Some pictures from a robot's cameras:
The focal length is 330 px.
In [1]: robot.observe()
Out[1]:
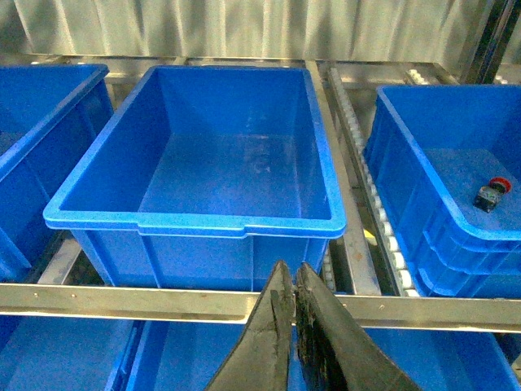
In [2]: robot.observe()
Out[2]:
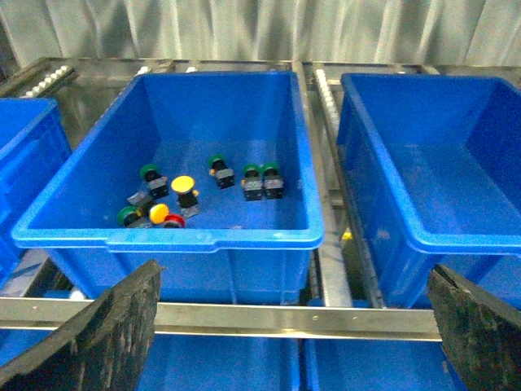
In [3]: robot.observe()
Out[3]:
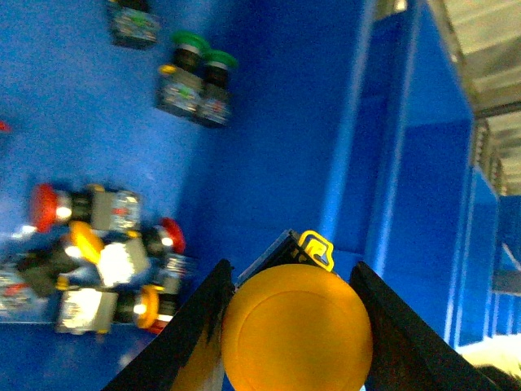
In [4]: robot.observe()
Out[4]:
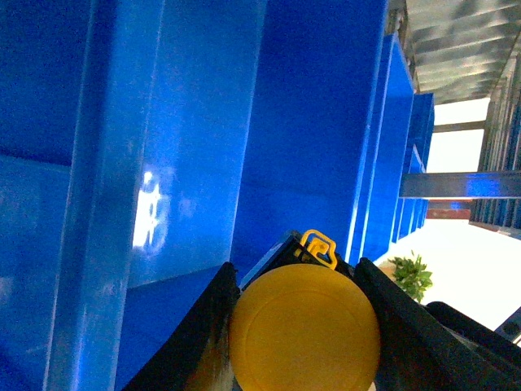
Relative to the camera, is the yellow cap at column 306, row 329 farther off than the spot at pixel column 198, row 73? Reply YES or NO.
NO
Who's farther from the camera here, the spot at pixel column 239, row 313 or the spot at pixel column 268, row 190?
The spot at pixel column 268, row 190
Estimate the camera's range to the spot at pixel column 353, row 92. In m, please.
0.438 metres
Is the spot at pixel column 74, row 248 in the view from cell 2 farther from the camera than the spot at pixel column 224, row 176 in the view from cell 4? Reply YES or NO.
NO
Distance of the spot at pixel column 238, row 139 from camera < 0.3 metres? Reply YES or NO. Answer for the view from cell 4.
NO
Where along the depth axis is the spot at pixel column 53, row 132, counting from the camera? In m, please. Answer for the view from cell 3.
0.257 metres
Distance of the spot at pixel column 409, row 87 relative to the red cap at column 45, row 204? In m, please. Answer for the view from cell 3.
0.368 metres
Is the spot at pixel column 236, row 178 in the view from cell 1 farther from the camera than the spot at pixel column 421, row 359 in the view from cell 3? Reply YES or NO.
YES
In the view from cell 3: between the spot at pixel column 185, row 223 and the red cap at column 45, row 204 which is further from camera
The spot at pixel column 185, row 223
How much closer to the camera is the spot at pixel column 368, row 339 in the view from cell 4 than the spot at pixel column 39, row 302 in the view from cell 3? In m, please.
0.160 metres
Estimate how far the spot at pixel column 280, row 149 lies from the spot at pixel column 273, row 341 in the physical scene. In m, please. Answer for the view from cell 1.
0.752 metres
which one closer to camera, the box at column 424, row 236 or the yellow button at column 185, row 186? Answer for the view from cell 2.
The box
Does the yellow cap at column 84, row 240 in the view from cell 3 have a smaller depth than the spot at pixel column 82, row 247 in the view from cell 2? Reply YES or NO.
YES
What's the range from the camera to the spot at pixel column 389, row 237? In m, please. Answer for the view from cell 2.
0.459 metres
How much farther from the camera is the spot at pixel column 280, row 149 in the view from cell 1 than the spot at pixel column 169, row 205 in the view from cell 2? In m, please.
0.159 metres
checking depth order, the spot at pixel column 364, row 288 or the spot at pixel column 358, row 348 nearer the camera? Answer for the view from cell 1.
The spot at pixel column 358, row 348
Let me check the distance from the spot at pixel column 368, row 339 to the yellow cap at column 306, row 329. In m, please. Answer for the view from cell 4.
0.016 metres
